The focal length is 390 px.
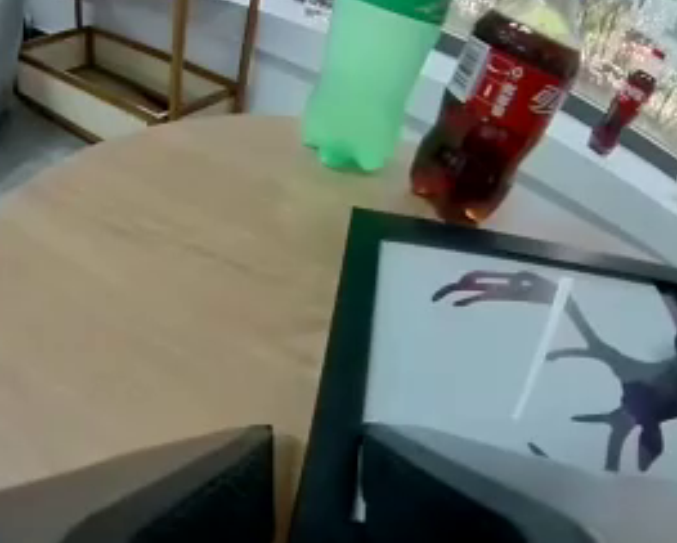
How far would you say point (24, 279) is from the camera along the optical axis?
0.128 meters

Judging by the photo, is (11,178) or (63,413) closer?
(63,413)

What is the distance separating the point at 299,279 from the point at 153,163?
4.24 inches

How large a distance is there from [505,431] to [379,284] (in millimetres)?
72

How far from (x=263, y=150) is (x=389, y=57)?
9.5 centimetres

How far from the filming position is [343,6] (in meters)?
0.173

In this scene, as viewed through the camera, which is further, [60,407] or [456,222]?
[456,222]

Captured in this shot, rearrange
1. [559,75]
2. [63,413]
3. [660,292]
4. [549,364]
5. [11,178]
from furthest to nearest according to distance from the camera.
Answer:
[11,178]
[660,292]
[559,75]
[549,364]
[63,413]

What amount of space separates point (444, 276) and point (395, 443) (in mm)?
81

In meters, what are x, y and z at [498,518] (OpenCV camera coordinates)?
(0.029, 0.045, 0.061)

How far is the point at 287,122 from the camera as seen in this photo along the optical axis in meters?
0.263

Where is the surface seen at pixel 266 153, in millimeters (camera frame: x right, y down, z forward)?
(-45, -73, 231)

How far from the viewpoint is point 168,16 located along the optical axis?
2.907ft

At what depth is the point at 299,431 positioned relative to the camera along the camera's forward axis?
0.124 metres

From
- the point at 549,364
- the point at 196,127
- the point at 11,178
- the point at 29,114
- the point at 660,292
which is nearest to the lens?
the point at 549,364

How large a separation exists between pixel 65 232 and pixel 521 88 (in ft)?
0.728

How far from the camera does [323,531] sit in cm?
10.2

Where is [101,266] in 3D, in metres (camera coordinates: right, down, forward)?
(-0.096, -0.001, 0.144)

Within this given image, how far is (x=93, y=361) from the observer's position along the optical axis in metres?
0.118

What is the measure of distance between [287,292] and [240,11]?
0.903 metres

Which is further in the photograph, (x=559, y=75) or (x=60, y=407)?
(x=559, y=75)

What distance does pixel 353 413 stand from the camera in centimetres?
12.2

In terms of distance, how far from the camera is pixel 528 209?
27.3cm
